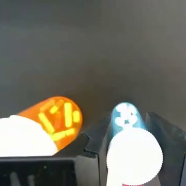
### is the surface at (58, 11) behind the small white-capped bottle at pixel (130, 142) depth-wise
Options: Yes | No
Yes

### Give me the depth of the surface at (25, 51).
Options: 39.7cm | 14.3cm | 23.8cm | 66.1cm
14.3cm

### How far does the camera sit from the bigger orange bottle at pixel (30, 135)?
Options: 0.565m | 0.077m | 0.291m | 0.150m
0.077m

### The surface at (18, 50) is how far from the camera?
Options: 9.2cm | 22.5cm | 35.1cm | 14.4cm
14.4cm

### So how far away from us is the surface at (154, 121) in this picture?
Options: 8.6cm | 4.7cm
8.6cm

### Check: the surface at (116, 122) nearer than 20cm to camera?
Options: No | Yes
Yes

